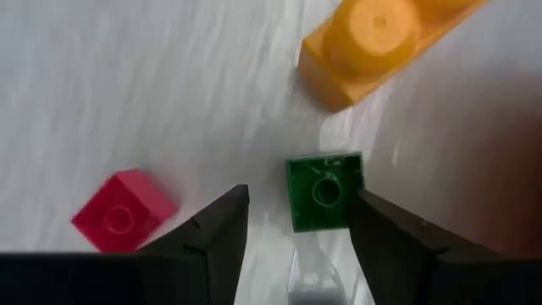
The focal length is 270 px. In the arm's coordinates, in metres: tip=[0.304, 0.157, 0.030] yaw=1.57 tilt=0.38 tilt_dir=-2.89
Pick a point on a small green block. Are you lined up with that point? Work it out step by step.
Small green block: at (325, 192)
Spot straight below the gripper: (299, 195)
Error right in the image ≈ 0.012 m
Error up in the image ≈ 0.001 m
Image right, in the arm's axes = (cos(yaw), sin(yaw)) = (cos(1.57), sin(1.57)) = (0.001, 1.000)
Image up, in the arm's axes = (-sin(yaw), cos(yaw)) = (-1.000, 0.001)
Move = error right * image right + error up * image up = 0.012 * (0.001, 1.000) + 0.001 * (-1.000, 0.001) = (-0.001, 0.012) m
Target = tip + move = (0.304, 0.157) + (-0.001, 0.012) = (0.303, 0.169) m
Distance to move = sqrt((-0.001)^2 + 0.012^2) = 0.012 m
Lined up (within 0.02 m)? 0.012 < 0.02, so yes
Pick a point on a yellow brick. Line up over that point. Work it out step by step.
Yellow brick: at (381, 47)
Spot straight below the gripper: (299, 195)
Error right in the image ≈ 0.025 m
Error up in the image ≈ 0.050 m
Image right, in the arm's axes = (cos(yaw), sin(yaw)) = (cos(1.57), sin(1.57)) = (0.001, 1.000)
Image up, in the arm's axes = (-sin(yaw), cos(yaw)) = (-1.000, 0.001)
Move = error right * image right + error up * image up = 0.025 * (0.001, 1.000) + 0.050 * (-1.000, 0.001) = (-0.050, 0.025) m
Target = tip + move = (0.304, 0.157) + (-0.050, 0.025) = (0.254, 0.182) m
Distance to move = sqrt((-0.050)^2 + 0.025^2) = 0.056 m
Lined up before the move (within 0.02 m)? 0.056 >= 0.02, so no
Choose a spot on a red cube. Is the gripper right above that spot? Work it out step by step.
Red cube: at (125, 211)
Spot straight below the gripper: (299, 195)
Error right in the image ≈ -0.078 m
Error up in the image ≈ -0.008 m
Image right, in the arm's axes = (cos(yaw), sin(yaw)) = (cos(1.57), sin(1.57)) = (0.001, 1.000)
Image up, in the arm's axes = (-sin(yaw), cos(yaw)) = (-1.000, 0.001)
Move = error right * image right + error up * image up = -0.078 * (0.001, 1.000) + (-0.008) * (-1.000, 0.001) = (0.008, -0.078) m
Target = tip + move = (0.304, 0.157) + (0.008, -0.078) = (0.312, 0.079) m
Distance to move = sqrt(0.008^2 + (-0.078)^2) = 0.078 m
Lined up (within 0.02 m)? 0.078 >= 0.02, so no
